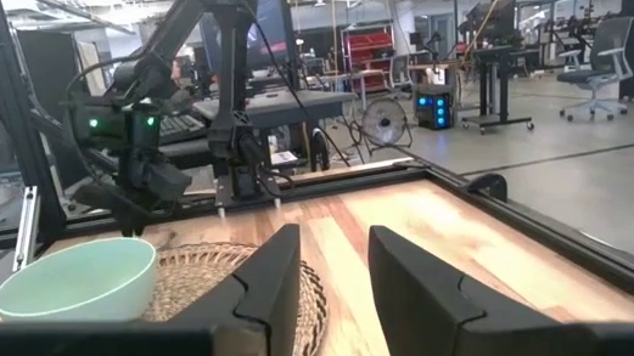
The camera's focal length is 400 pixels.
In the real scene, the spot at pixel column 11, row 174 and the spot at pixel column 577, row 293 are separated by four hundred two centimetres, point to point.
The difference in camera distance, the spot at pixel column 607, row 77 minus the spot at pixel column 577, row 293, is four hundred sixty-seven centimetres.
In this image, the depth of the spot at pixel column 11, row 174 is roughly three hundred twenty-two centimetres.
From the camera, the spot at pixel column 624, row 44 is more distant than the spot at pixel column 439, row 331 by four hundred ninety-six centimetres.
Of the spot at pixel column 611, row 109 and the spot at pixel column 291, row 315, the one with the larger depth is the spot at pixel column 611, row 109.
